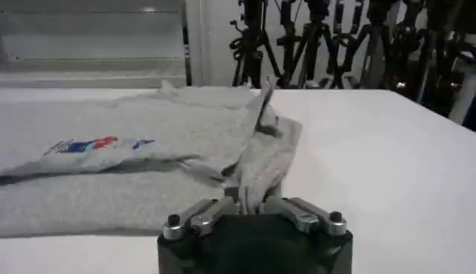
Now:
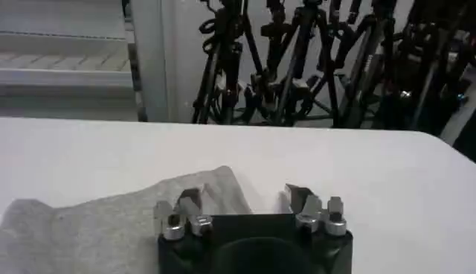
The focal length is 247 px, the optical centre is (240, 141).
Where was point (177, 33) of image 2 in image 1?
[212, 50]
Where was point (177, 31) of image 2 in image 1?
[212, 48]
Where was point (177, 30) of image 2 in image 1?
[212, 48]
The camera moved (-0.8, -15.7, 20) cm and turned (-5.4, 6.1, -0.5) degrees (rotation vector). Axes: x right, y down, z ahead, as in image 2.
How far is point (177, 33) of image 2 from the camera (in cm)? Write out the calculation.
In image 1: (212, 50)
Lens distortion: small
Without the rotation = (212, 50) rotated by (5.4, -6.1, 0.5) degrees = (184, 20)
Shift in y = 20 − 33 = -13 px
Pixels from centre = 20 − 141 = -121 px
Depth = (focal length × move down − pixels from centre × move ahead) ÷ shift = (247 × (-15.7) − (-121) × 20) ÷ (-13) = (-3877.9 − (-2420)) ÷ (-13) = -1457.9 ÷ (-13) = 112.1 cm
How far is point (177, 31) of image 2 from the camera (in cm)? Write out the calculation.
In image 1: (212, 48)
Lens distortion: small
Without the rotation = (212, 48) rotated by (5.4, -6.1, 0.5) degrees = (184, 18)
Shift in y = 18 − 31 = -13 px
Pixels from centre = 18 − 141 = -123 px
Depth = (focal length × move down − pixels from centre × move ahead) ÷ shift = (247 × (-15.7) − (-123) × 20) ÷ (-13) = (-3877.9 − (-2460)) ÷ (-13) = -1417.9 ÷ (-13) = 109.1 cm
